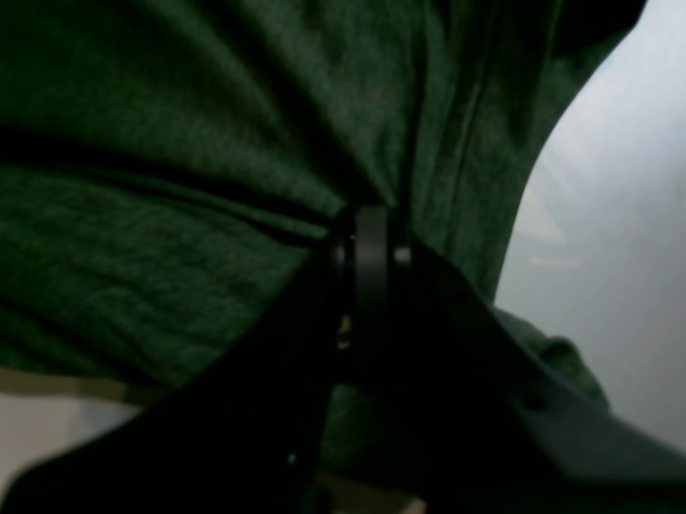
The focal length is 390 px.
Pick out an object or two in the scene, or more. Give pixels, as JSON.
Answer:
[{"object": "t-shirt", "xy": [137, 178]}]

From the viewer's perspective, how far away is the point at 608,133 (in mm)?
105

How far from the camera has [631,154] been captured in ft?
0.342

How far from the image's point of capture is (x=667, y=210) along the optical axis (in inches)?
4.03

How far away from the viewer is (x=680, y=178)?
0.334 feet

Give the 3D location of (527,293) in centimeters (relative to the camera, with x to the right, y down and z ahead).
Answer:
(5.4, 1.1, 11.0)

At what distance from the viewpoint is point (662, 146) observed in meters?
0.103

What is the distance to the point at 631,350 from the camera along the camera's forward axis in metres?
0.105

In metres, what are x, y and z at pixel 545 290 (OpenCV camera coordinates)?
(0.060, 0.010, 0.109)

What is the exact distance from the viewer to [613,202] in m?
0.105

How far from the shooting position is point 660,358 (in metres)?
0.103

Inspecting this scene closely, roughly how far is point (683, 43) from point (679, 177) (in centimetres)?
3.8
